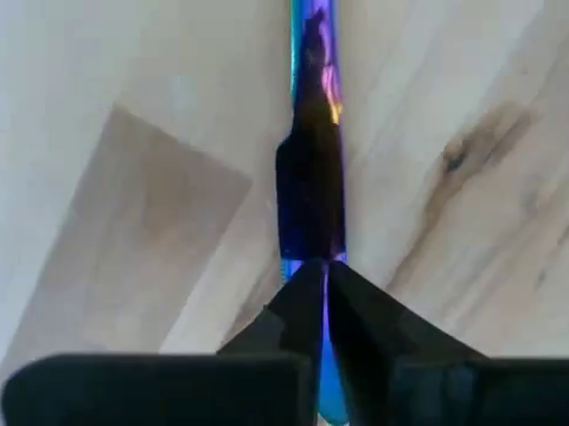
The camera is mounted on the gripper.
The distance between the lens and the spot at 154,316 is 12.3 centimeters.
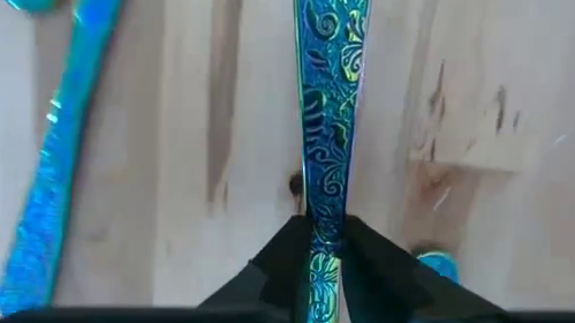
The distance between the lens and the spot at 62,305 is 14.2 centimeters.
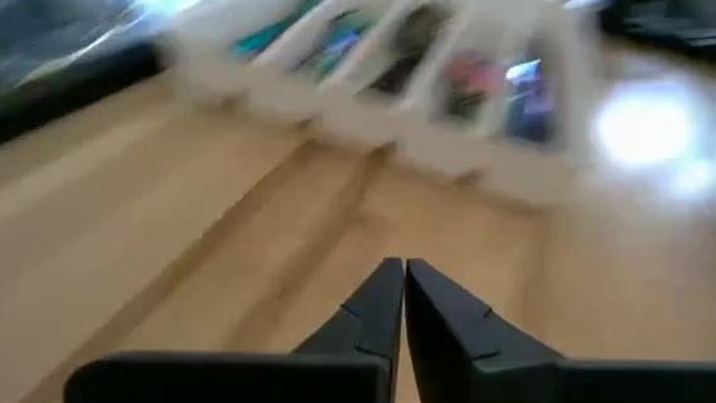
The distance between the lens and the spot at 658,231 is 25.6 centimeters.
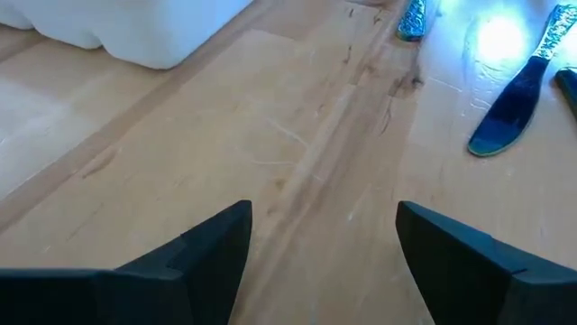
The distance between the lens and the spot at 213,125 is 15.4 centimeters.
